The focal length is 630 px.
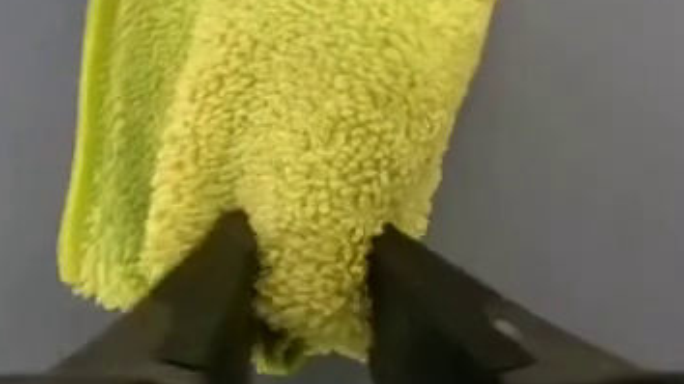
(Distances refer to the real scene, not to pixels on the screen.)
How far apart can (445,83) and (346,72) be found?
0.02m

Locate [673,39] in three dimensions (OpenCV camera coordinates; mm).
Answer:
(65, -31, 132)

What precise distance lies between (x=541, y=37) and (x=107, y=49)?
0.288ft

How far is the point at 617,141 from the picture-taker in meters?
0.13

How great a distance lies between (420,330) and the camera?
0.258 feet

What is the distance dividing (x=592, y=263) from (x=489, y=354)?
6.2 centimetres

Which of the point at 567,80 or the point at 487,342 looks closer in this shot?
the point at 487,342

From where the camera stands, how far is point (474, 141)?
0.13 meters

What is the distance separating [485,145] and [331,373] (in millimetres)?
52

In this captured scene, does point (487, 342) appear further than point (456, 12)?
No

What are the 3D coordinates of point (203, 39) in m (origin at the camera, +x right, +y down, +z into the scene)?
(-0.024, -0.026, 0.104)

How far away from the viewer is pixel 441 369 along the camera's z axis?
74 mm

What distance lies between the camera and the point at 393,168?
101 millimetres

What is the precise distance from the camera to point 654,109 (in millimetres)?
128

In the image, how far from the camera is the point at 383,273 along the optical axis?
0.298 ft

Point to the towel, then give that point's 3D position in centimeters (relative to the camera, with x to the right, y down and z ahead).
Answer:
[298,78], at (-0.7, -1.9, 10.1)

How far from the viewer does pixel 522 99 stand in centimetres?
12.8

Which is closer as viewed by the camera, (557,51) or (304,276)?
(304,276)
